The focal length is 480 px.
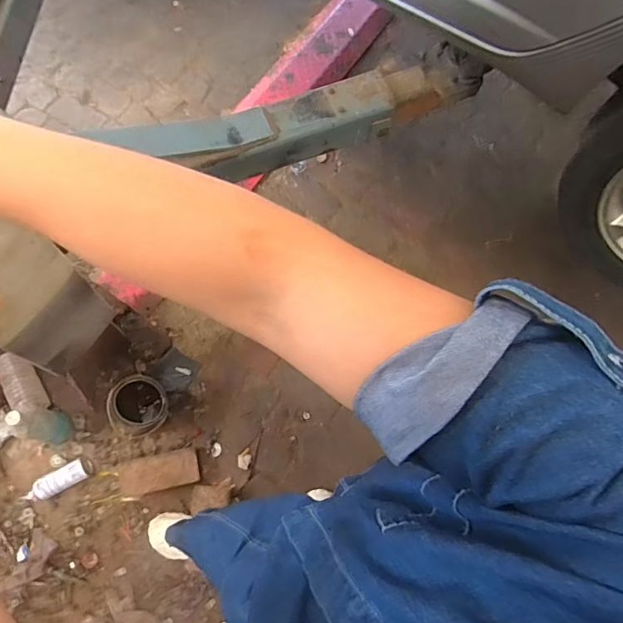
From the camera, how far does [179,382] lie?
1531 mm

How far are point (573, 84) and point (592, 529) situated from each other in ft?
3.12

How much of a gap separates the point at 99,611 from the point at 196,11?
7.350ft

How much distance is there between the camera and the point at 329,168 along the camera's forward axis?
181.8 centimetres

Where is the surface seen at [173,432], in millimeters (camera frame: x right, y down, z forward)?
(-436, 382, 1451)

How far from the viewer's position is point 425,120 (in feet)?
6.21

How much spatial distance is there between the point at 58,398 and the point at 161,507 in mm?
467

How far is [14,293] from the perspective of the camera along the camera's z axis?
0.64 meters

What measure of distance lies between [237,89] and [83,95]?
600mm

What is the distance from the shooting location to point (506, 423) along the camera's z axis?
0.21 metres

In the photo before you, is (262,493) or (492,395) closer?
(492,395)

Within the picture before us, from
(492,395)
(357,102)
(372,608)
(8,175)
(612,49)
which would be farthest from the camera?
(357,102)

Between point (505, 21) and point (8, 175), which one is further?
point (505, 21)

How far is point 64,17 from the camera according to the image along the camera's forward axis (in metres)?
2.02

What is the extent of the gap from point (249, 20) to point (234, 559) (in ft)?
6.99

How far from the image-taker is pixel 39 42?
194.8 centimetres

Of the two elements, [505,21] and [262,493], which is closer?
[505,21]

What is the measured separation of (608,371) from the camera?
8.05 inches

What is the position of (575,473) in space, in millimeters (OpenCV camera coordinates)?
(105, 65, 195)

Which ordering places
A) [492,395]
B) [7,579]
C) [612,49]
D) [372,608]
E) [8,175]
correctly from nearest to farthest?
1. [492,395]
2. [8,175]
3. [372,608]
4. [612,49]
5. [7,579]

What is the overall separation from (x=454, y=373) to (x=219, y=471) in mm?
1352

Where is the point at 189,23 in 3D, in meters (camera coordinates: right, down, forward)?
(-0.502, -1.171, 1.969)

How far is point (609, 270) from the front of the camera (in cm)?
114.9
